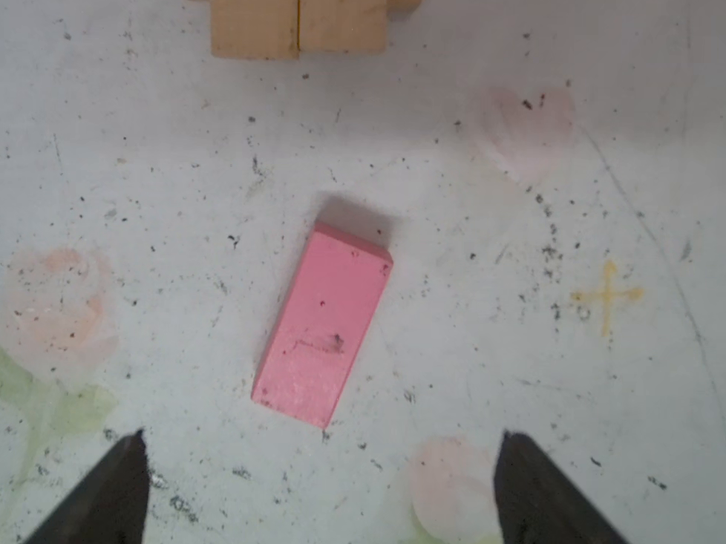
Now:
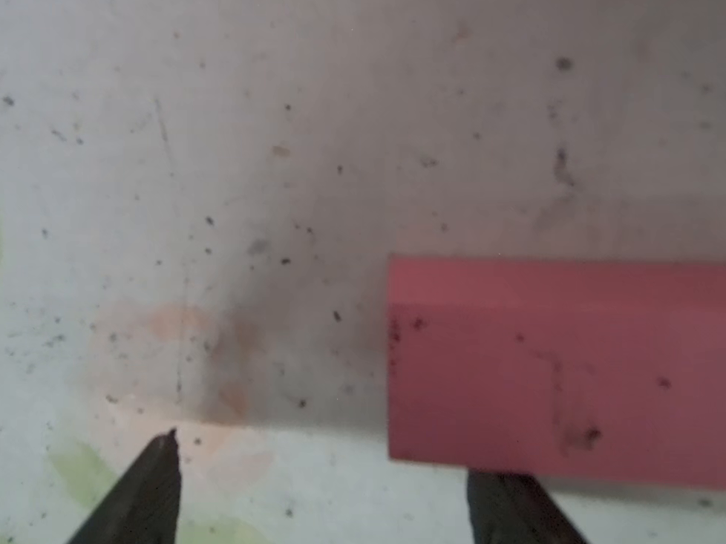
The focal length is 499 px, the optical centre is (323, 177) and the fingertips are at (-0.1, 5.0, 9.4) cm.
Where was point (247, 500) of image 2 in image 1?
[102, 371]
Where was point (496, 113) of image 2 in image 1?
[224, 142]
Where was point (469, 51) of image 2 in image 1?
[210, 113]
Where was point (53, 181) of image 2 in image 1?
out of view
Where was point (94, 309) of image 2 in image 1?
[10, 255]
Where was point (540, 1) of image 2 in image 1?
[239, 92]
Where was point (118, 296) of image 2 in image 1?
[26, 246]
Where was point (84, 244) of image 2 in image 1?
[7, 216]
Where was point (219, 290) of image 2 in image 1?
[87, 238]
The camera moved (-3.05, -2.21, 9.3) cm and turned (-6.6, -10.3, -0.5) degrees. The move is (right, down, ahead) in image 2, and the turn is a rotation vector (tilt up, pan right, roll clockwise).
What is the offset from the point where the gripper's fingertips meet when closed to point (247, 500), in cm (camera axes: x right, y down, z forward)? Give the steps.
Match in image 1: (102, 371)
Lens distortion: small
Without the rotation = (102, 371) rotated by (6.6, 10.3, 0.5) degrees = (207, 297)
Disparity in y = 297 − 500 = -203 px
Pixels from centre = 297 − 177 = 120 px
Depth = (focal length × move down − pixels from centre × move ahead) ÷ disparity = (499 × (-2.21) − 120 × 9.3) ÷ (-203) = (-1102.79 − 1116) ÷ (-203) = -2218.79 ÷ (-203) = 10.9 cm
Right of the camera ≈ -1.7 cm
Down from the camera ≈ 6.6 cm
Offset = (right, down, depth) − fingertips = (-1.7, 6.6, 10.9) − (-0.1, 5.0, 9.4) = (-1.6, 1.6, 1.5) cm
Between the fingers? no
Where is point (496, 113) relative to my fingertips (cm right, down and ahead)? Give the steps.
Match in image 1: (224, 142)
Lens distortion: small
Without the rotation = (224, 142) rotated by (6.6, 10.3, 0.5) degrees = (315, 84)
Disparity in x = 315 − 496 = -181 px
Pixels from centre = 315 − 323 = -8 px
Depth = (focal length × move right − pixels from centre × move ahead) ÷ disparity = (499 × (-3.05) − (-8) × 9.3) ÷ (-181) = (-1521.95 − (-74.4)) ÷ (-181) = -1447.55 ÷ (-181) = 8.0 cm
Right of the camera = (x − centre x) × depth ÷ focal length = (496 − 323) × 8.0 ÷ 499 = 2.8 cm
Down from the camera = (y − centre y) × depth ÷ focal length = (113 − 177) × 8.0 ÷ 499 = -1.0 cm
Offset = (right, down, depth) − fingertips = (2.8, -1.0, 8.0) − (-0.1, 5.0, 9.4) = (2.9, -6.0, -1.4) cm
Between the fingers? no
